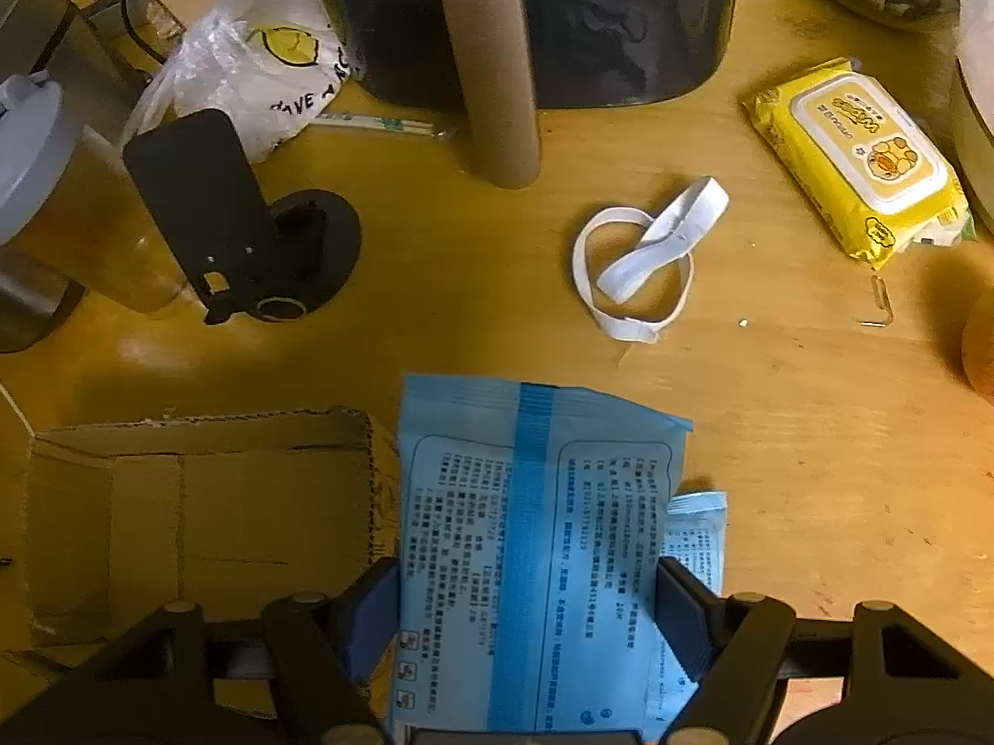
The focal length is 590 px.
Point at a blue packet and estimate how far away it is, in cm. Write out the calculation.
Pixel: (537, 493)
Edge pixels: (401, 557), (654, 569)
Apparent size = √((654 - 401)² + (569 - 557)²) = 253 px
Actual size ≈ 5.9 cm
Depth = focal length · actual size / apparent size = 590 · 5.9 / 253 = 13.8 cm
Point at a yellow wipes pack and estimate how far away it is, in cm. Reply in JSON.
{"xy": [885, 189], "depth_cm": 25.5}
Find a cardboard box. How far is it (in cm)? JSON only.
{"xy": [230, 515], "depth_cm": 30.4}
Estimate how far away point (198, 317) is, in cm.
33.6
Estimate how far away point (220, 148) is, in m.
0.214
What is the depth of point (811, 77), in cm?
28.1
